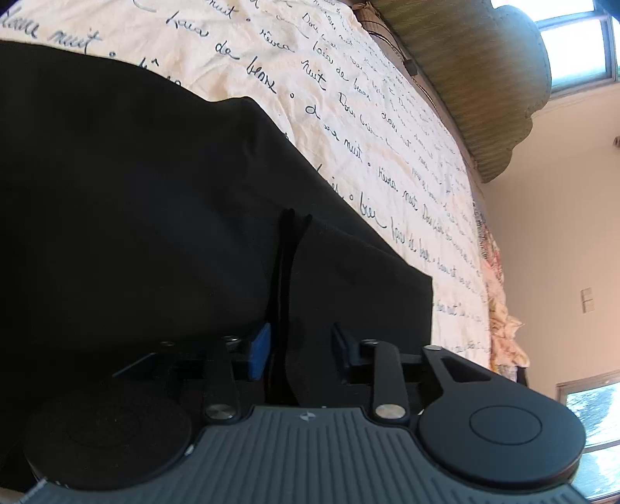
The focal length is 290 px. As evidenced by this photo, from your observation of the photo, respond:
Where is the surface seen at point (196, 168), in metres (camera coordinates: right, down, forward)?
(-0.058, -0.050, 0.141)

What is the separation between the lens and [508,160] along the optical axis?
5.583 feet

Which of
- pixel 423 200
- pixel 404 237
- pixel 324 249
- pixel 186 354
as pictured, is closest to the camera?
pixel 186 354

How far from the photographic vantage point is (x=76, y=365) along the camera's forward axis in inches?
3.03

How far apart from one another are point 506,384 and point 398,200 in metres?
0.315

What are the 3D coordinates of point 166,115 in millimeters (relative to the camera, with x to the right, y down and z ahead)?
(-74, -78, 128)

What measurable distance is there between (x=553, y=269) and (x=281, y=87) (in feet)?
7.438

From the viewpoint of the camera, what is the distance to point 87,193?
0.095 meters

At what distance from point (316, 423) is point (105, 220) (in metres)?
0.111

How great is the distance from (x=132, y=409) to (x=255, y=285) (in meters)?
0.100

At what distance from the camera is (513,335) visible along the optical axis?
115.8cm

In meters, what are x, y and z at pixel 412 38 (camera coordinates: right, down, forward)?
(0.522, -1.077, 1.017)

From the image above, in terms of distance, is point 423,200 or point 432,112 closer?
point 423,200

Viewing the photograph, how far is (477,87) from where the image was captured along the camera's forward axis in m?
1.199

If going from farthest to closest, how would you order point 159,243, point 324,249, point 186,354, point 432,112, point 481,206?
point 481,206
point 432,112
point 324,249
point 159,243
point 186,354

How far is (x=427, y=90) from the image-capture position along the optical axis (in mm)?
1163

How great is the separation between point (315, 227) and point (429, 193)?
1.186 feet

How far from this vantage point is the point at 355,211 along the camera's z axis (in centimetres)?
27.2

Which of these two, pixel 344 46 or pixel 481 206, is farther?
pixel 481 206

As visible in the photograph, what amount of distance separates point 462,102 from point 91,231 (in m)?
1.853

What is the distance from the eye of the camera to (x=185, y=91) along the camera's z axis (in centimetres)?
13.6

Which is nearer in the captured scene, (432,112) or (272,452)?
(272,452)

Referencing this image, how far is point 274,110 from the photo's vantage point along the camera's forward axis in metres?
0.210
